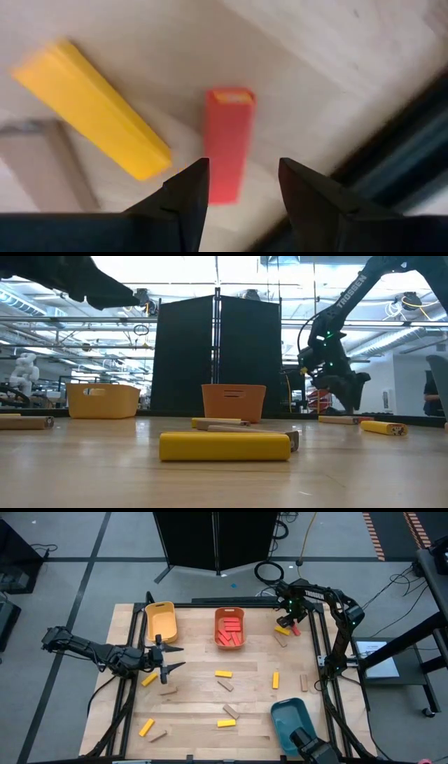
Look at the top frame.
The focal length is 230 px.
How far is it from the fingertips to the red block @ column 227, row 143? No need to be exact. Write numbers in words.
two centimetres
